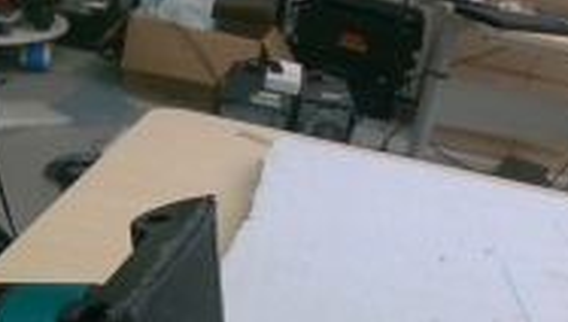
(1) Estimate depth: the point at (536, 299). Measure in centimetres.
Solution: 29.7
(2) What's the range from the camera to the point at (56, 159), in centimetres?
Solution: 216.0
(3) I'd like the distance from the camera to the point at (244, 259). Measure in centimetres.
Solution: 28.9
(4) Which one is more in the foreground, the point at (499, 290) or the point at (47, 113)?
Solution: point at (499, 290)
(5) Tell me which of the point at (460, 211) and the point at (411, 41) is more distant from the lens.
Solution: point at (411, 41)
(6) Estimate how far the point at (244, 259) lies from the point at (56, 159) in the physical scene. Measure in centimetres.
Solution: 199.3
